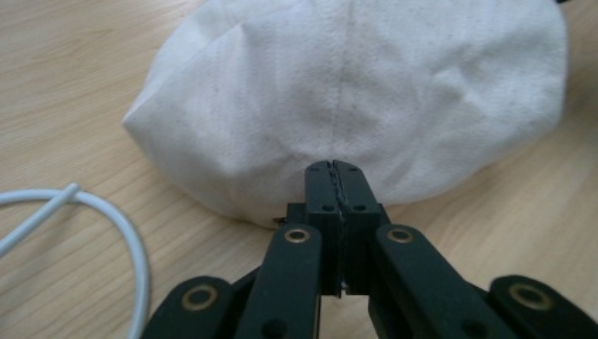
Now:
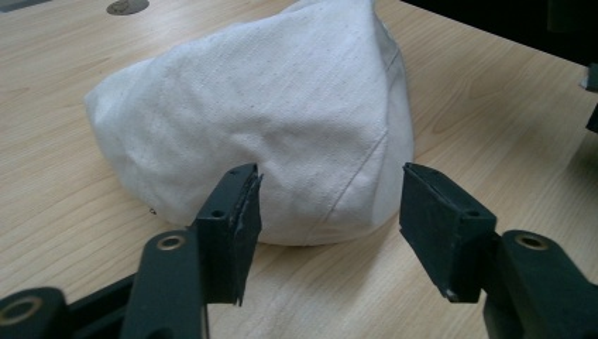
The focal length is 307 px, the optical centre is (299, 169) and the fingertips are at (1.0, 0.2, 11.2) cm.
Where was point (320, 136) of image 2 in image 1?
[514, 49]
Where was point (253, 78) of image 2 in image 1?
[433, 4]
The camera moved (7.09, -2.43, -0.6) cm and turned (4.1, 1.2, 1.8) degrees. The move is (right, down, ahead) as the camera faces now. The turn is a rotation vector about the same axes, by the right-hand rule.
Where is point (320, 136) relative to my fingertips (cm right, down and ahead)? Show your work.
Same point in image 1: (514, 49)
Lens distortion: small
Corrected for the turn = (514, 49) rotated by (-4.1, -1.2, -1.8) degrees = (496, 69)
Disparity in x = 496 - 320 = 176 px
Pixels from centre = 496 - 299 = 197 px
Depth = (focal length * move right - pixels from centre * move ahead) / disparity = (307 * 7.09 - 197 * (-0.6)) / 176 = (2176.63 - (-118.2)) / 176 = 2294.83 / 176 = 13.0 cm
Right of the camera = (x - centre x) * depth / focal length = (320 - 299) * 13.0 / 307 = 0.9 cm
Down from the camera = (y - centre y) * depth / focal length = (136 - 169) * 13.0 / 307 = -1.4 cm
From the fingertips = (right, down, depth) - fingertips = (0.9, -1.4, 13.0) - (1.0, 0.2, 11.2) = (-0.1, -1.6, 1.8) cm
Between the fingers? no
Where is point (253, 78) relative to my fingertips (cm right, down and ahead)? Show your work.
Same point in image 1: (433, 4)
Lens distortion: small
Corrected for the turn = (433, 4) rotated by (-4.1, -1.2, -1.8) degrees = (416, 29)
Disparity in x = 416 - 253 = 163 px
Pixels from centre = 416 - 299 = 117 px
Depth = (focal length * move right - pixels from centre * move ahead) / disparity = (307 * 7.09 - 117 * (-0.6)) / 163 = (2176.63 - (-70.2)) / 163 = 2246.83 / 163 = 13.8 cm
Right of the camera = (x - centre x) * depth / focal length = (253 - 299) * 13.8 / 307 = -2.1 cm
Down from the camera = (y - centre y) * depth / focal length = (78 - 169) * 13.8 / 307 = -4.1 cm
From the fingertips = (right, down, depth) - fingertips = (-2.1, -4.1, 13.8) - (1.0, 0.2, 11.2) = (-3.1, -4.3, 2.6) cm
Between the fingers? no
